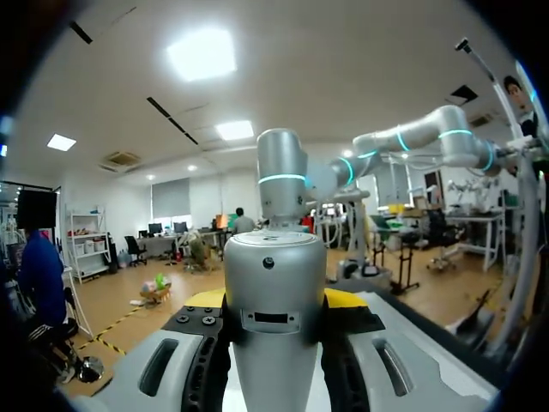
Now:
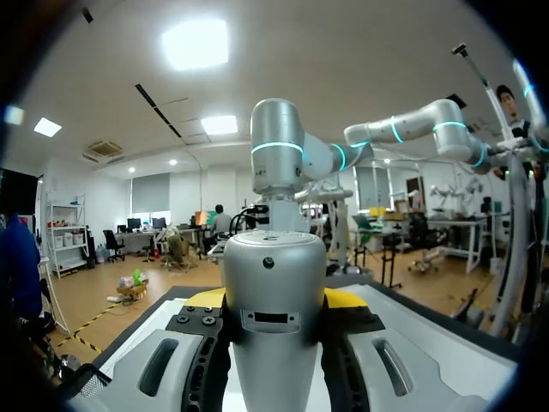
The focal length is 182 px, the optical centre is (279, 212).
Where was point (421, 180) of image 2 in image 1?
[439, 174]
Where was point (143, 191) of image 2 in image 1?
[163, 197]
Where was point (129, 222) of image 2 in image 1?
[151, 227]
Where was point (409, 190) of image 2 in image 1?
[428, 185]
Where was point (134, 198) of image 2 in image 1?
[154, 204]
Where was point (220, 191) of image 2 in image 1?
[240, 194]
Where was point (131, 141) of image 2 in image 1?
[148, 150]
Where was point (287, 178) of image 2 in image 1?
[290, 207]
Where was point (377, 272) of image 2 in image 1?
[396, 271]
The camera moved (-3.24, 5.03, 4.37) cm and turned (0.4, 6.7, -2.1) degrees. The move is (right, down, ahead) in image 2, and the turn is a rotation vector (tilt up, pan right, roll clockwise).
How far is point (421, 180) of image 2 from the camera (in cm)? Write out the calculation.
Same point in image 1: (439, 174)
Lens distortion: too large to triangulate
Depth ~ 414.8 cm
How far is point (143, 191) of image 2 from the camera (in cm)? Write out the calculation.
Same point in image 1: (163, 197)
Lens distortion: too large to triangulate
Depth ~ 428.1 cm
